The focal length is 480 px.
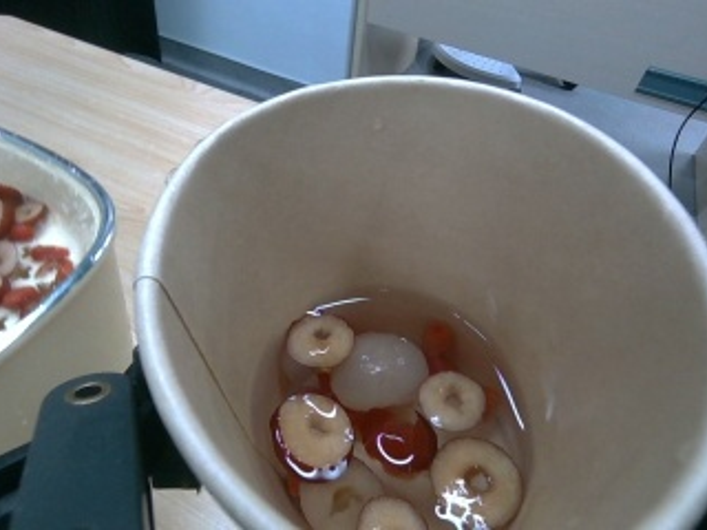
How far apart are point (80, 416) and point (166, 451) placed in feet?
0.042

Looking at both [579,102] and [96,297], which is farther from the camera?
[579,102]

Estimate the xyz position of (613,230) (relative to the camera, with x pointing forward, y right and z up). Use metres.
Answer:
(0.086, 0.046, 0.006)

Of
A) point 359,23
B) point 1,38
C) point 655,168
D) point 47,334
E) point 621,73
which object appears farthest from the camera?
point 655,168

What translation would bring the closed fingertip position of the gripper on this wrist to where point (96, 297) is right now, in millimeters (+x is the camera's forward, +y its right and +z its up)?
(39, -90, -2)

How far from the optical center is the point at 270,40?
1622 millimetres

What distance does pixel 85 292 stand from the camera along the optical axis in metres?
0.144

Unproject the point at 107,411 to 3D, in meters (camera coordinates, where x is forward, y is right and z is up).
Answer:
(0.063, -0.033, -0.020)

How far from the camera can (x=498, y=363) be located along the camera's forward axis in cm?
13.2

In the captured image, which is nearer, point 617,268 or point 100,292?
point 617,268

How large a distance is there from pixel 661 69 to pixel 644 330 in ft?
4.683

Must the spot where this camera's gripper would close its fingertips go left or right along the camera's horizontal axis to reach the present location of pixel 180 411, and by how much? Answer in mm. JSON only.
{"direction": "left", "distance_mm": 28}

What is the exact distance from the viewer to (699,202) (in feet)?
5.037

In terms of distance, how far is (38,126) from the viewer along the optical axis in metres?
0.408

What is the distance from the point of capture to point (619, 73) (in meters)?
1.246

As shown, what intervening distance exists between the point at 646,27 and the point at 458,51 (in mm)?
837

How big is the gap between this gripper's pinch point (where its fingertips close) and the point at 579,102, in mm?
2149

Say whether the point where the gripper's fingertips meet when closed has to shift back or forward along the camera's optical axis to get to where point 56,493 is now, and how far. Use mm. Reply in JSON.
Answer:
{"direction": "back", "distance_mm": 62}

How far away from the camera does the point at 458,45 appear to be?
4.532ft

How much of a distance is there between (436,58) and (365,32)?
0.600 meters

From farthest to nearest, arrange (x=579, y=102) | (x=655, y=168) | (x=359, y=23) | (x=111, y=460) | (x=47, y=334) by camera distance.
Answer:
(x=579, y=102), (x=655, y=168), (x=359, y=23), (x=47, y=334), (x=111, y=460)

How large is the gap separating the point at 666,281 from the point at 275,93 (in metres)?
1.800

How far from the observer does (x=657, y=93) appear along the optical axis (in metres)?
1.240

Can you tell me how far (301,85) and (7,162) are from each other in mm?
1614

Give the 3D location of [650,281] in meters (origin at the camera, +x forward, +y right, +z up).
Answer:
(0.078, 0.048, -0.003)

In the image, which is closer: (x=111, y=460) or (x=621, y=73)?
(x=111, y=460)

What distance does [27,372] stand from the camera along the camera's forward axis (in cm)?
13.4
